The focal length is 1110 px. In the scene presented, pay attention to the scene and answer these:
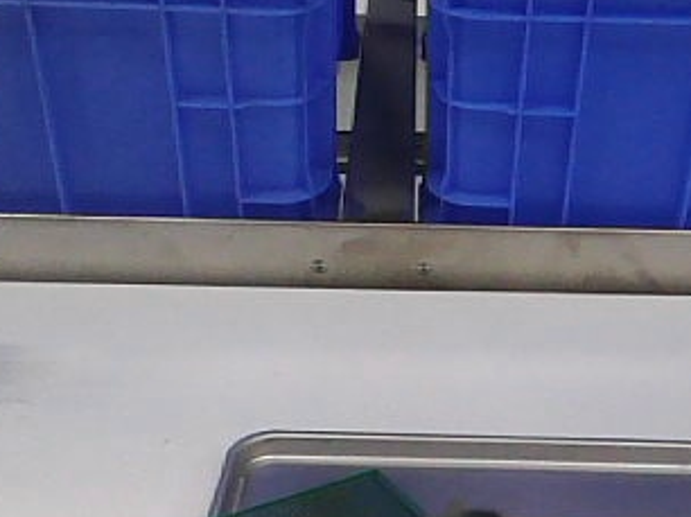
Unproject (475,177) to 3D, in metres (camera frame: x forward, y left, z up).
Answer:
(0.588, -0.069, 0.043)

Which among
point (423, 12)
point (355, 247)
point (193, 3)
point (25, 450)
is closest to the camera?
point (25, 450)

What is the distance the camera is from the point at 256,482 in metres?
0.440

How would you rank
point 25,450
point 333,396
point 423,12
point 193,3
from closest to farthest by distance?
point 25,450
point 333,396
point 193,3
point 423,12

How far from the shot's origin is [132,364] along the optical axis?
20.84 inches

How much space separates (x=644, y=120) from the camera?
0.559m

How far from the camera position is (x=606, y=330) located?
0.552 m

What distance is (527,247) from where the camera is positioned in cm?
59.2

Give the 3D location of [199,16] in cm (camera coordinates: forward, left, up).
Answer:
(54.6, 6.9, 11.6)

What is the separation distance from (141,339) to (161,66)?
0.135 metres

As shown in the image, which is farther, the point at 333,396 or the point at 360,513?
the point at 333,396

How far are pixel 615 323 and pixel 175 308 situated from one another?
22.7 centimetres

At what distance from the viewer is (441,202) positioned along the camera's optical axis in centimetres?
59.9

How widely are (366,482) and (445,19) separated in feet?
0.777

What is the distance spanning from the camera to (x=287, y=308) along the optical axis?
58.0 cm

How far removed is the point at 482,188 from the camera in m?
0.590

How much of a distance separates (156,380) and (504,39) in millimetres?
232

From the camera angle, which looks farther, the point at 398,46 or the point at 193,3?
the point at 398,46

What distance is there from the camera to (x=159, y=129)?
0.582 metres

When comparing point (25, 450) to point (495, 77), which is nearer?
point (25, 450)

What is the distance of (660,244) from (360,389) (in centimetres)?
19.3

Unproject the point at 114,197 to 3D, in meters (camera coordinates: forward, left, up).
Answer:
(0.606, 0.123, 0.032)

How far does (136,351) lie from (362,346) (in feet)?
0.355
